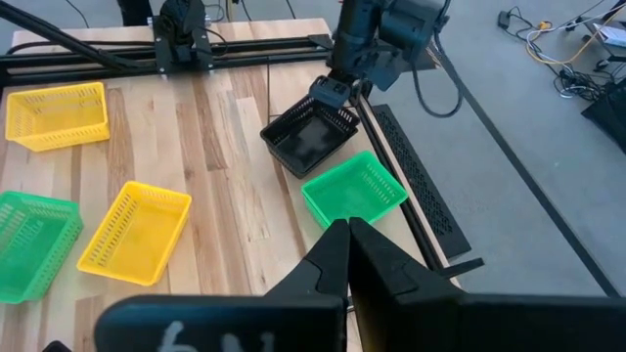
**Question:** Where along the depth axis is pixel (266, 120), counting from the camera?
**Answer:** About 716 millimetres

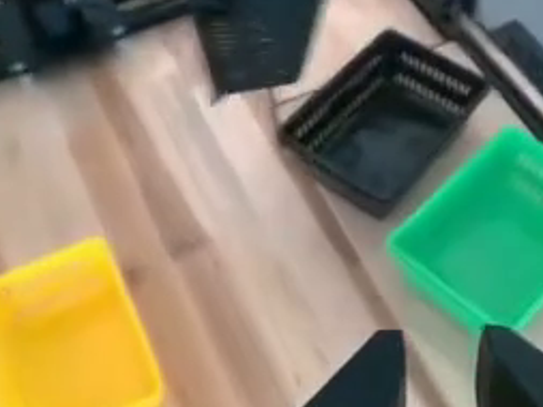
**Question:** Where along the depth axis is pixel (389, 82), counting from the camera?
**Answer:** About 657 millimetres

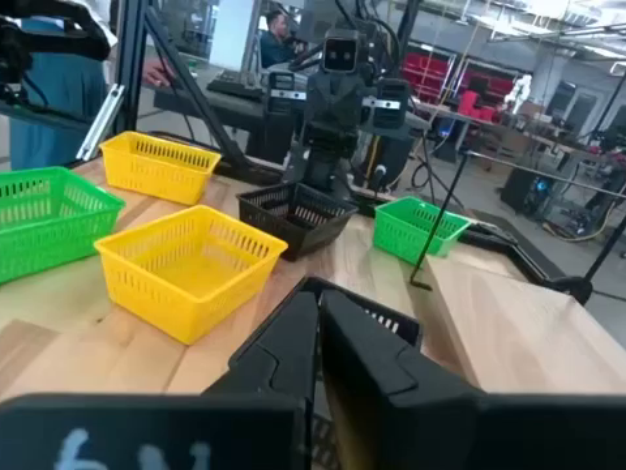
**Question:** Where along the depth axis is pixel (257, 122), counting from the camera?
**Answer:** About 1159 millimetres

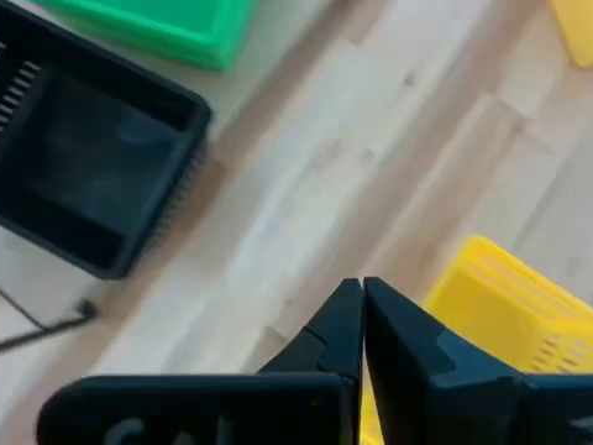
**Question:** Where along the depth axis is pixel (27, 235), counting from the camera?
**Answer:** About 224 millimetres

